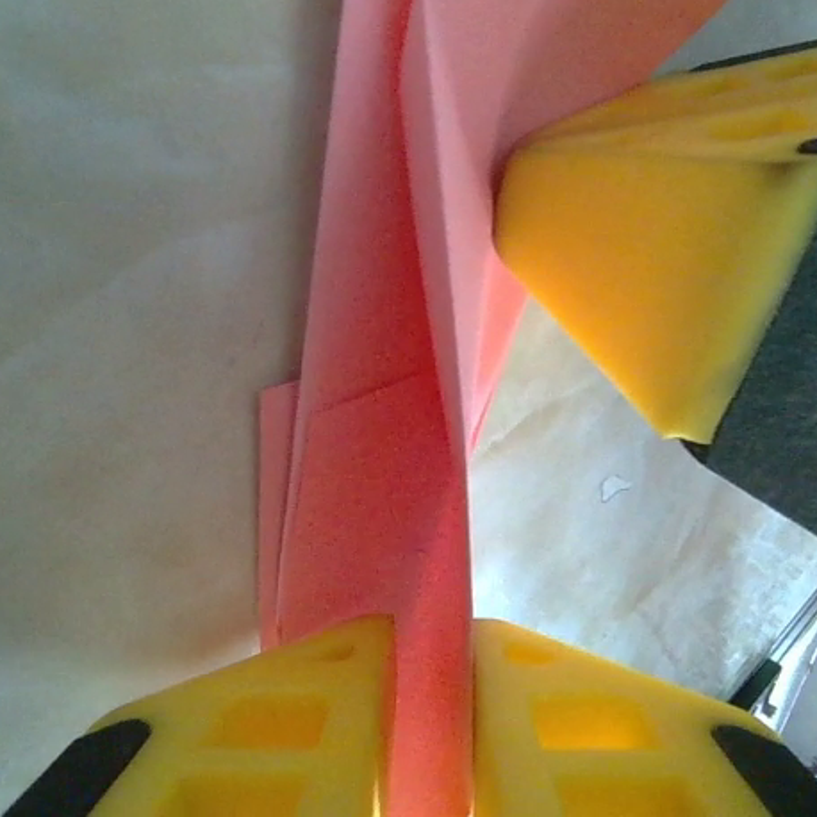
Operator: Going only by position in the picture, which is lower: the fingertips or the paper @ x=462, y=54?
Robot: In the picture, the fingertips appear lower than the paper @ x=462, y=54.
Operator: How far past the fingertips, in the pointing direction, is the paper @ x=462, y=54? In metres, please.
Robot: Roughly 0.020 metres ahead of the tips.
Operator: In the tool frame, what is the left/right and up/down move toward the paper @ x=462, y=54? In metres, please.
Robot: Move 0.003 metres to the right and 0.072 metres up.
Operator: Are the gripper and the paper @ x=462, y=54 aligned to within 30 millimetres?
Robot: no
